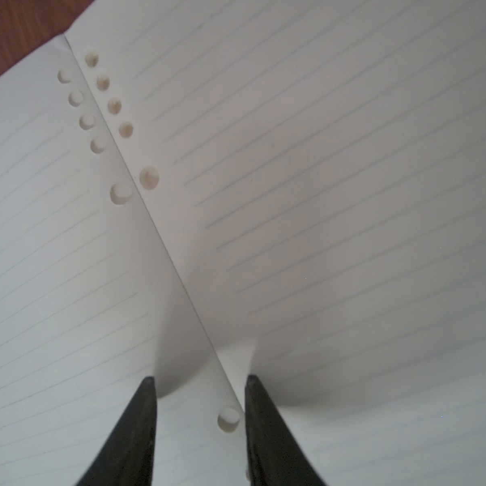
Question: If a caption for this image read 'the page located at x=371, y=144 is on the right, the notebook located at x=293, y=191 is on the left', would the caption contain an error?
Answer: No.

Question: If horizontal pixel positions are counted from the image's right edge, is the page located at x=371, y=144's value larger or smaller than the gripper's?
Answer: Smaller.

